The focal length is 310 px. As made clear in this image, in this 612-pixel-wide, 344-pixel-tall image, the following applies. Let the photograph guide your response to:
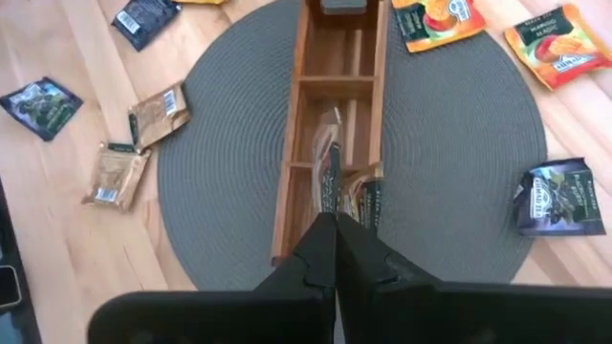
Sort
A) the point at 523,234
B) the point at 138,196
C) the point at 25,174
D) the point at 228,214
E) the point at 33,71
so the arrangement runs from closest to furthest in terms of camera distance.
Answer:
the point at 523,234 → the point at 228,214 → the point at 138,196 → the point at 25,174 → the point at 33,71

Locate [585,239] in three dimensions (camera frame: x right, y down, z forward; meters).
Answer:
(0.231, 0.053, 0.252)

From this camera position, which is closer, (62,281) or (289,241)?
(289,241)

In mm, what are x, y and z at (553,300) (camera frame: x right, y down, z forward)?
(28, 14, 35)

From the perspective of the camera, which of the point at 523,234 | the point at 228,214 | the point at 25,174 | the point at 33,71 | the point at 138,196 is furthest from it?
the point at 33,71

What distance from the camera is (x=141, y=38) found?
14.37 inches

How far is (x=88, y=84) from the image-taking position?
1.228 ft

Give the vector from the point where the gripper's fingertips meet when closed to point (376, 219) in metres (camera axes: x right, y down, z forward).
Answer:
(0.038, 0.012, 0.099)

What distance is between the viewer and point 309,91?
11.24 inches

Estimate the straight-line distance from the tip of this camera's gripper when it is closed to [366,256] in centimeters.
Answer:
3.7

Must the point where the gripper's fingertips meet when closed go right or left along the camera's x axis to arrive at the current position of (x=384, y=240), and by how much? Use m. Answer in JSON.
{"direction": "right", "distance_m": 0.062}

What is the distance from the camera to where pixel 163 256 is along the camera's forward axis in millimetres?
313

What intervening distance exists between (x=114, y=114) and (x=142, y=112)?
0.142ft

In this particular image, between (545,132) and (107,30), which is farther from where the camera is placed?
(107,30)

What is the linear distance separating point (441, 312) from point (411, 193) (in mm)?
256

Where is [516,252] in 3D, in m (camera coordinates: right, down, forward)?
(0.178, 0.065, 0.257)

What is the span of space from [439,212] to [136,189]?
1.008ft

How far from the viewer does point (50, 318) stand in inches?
12.68

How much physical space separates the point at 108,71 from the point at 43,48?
0.364 ft

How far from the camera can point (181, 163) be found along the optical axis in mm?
329

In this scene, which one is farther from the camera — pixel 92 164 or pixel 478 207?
pixel 92 164

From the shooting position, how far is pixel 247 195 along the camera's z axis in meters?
0.309

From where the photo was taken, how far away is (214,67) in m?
0.344

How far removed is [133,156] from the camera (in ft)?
1.097

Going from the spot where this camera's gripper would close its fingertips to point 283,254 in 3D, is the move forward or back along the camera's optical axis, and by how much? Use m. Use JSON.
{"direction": "forward", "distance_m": 0.135}

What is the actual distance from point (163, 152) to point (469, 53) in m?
0.327

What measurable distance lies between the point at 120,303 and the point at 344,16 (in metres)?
0.317
